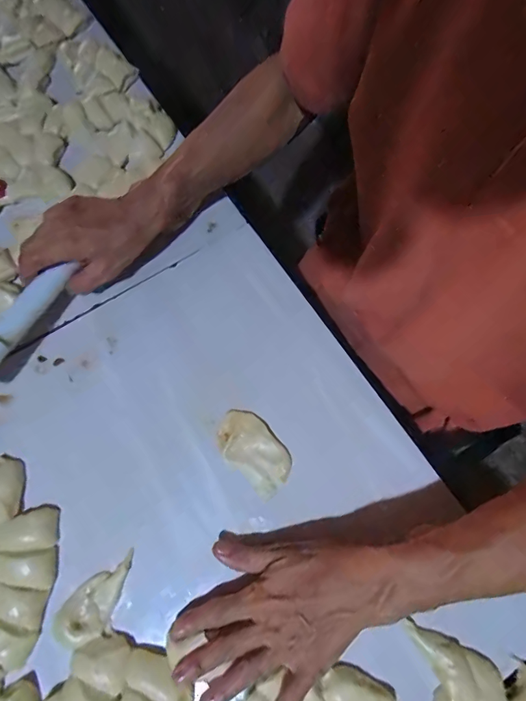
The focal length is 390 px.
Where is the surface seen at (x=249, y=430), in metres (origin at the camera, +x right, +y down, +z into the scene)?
(-0.014, 0.079, 0.385)

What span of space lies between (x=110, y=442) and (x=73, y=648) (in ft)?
0.570

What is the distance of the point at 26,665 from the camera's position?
33.5 centimetres

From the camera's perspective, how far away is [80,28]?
574 mm

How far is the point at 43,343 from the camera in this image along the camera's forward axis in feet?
1.390

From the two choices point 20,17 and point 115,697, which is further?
point 20,17

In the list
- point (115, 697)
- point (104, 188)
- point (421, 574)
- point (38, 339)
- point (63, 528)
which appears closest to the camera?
point (421, 574)

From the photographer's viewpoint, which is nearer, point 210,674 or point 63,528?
point 210,674

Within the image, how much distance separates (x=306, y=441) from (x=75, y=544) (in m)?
0.253

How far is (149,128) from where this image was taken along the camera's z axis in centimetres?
49.6

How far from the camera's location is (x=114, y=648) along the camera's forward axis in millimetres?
330

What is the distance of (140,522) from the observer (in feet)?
1.255

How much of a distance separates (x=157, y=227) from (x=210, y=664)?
15.59 inches

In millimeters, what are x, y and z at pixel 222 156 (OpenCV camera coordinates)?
(-42, -199, 400)

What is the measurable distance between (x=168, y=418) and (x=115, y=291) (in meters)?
0.157

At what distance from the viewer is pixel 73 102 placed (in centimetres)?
51.6

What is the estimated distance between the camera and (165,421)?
0.429m

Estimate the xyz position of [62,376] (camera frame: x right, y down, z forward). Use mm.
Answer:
(-211, 28, 412)

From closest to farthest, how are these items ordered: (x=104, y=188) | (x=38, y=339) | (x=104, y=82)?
(x=38, y=339) → (x=104, y=188) → (x=104, y=82)

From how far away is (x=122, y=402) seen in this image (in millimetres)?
418

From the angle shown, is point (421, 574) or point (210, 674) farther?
point (210, 674)

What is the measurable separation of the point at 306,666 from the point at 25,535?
0.267 meters

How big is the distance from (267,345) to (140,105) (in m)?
0.354
